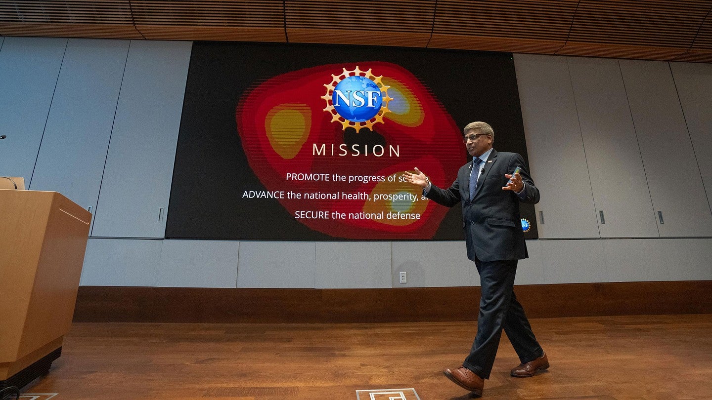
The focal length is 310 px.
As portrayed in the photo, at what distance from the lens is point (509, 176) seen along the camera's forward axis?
155 cm

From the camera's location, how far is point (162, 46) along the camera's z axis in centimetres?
367

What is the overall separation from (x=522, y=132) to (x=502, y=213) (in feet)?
8.32

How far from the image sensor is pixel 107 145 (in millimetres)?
3354

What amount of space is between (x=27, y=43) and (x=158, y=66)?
5.09 ft

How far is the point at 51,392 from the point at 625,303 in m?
4.69

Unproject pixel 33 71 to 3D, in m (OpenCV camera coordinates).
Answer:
(-3.71, -1.47, 3.52)

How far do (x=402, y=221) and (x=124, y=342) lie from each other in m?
2.58

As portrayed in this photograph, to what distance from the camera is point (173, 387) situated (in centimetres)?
153

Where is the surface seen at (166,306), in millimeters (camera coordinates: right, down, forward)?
(-1847, 1038, 2984)

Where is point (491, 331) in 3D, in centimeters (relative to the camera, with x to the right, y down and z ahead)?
(65, 63, 146)

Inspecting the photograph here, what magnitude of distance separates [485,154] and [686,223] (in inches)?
143

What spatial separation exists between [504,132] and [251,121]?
294cm

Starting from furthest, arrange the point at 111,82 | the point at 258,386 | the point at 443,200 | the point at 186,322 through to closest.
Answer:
1. the point at 111,82
2. the point at 186,322
3. the point at 443,200
4. the point at 258,386

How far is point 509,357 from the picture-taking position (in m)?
1.99

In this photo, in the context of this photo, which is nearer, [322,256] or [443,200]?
[443,200]

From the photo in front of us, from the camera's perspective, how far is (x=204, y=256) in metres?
3.10

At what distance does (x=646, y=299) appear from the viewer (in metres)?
3.31

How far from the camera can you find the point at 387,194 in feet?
11.0

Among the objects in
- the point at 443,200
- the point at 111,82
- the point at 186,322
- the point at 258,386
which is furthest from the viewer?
the point at 111,82

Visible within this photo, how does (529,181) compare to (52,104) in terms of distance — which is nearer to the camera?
(529,181)

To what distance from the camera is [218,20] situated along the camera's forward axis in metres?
3.49
